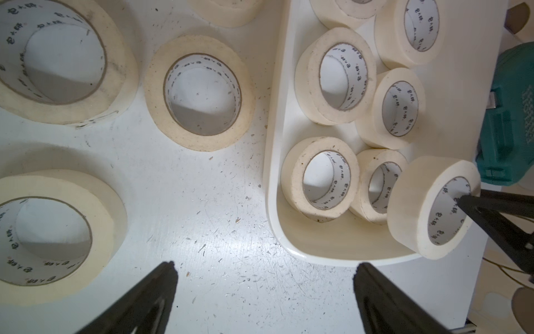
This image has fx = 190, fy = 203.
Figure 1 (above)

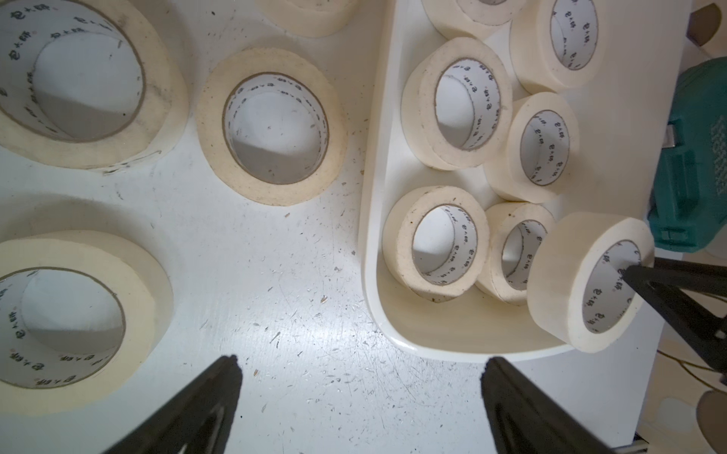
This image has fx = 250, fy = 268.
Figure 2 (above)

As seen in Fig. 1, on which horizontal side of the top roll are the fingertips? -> left
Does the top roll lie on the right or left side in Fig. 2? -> right
